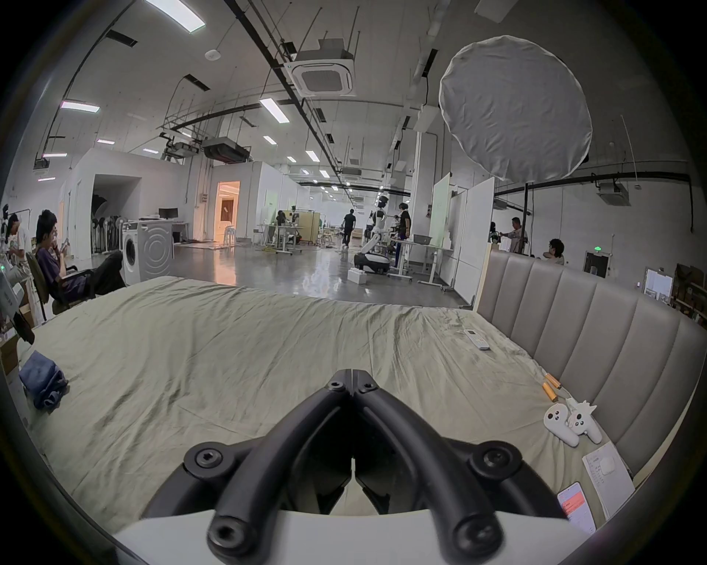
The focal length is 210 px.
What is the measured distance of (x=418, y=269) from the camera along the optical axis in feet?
16.397

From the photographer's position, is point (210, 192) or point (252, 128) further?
point (210, 192)

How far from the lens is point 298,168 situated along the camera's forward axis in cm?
719.6

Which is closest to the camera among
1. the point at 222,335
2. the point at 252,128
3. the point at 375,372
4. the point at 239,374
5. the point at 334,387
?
the point at 334,387

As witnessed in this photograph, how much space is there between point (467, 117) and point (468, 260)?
2377mm

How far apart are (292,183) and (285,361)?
7.976m

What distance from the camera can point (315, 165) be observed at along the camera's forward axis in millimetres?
7157

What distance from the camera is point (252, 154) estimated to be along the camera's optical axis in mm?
6069

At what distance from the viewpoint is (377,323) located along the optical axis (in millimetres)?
801

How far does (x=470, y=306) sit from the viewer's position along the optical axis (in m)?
2.524

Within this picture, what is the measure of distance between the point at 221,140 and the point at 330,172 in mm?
4142

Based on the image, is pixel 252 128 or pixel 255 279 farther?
pixel 252 128

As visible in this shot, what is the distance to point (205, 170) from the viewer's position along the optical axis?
554.4cm

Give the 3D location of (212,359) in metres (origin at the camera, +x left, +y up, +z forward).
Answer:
(0.370, -0.200, 0.441)

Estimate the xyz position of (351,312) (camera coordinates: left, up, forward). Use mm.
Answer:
(12, -125, 883)

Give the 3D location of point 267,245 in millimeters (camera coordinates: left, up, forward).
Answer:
(2699, 1166, 6120)

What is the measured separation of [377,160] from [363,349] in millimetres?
8111

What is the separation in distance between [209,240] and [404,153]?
7549 millimetres

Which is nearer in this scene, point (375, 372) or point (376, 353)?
point (375, 372)

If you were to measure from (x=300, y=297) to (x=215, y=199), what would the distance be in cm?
763.2

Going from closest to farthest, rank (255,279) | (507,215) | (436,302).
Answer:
(436,302)
(255,279)
(507,215)

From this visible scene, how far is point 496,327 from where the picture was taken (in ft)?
2.650

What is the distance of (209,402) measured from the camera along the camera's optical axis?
1.021 ft
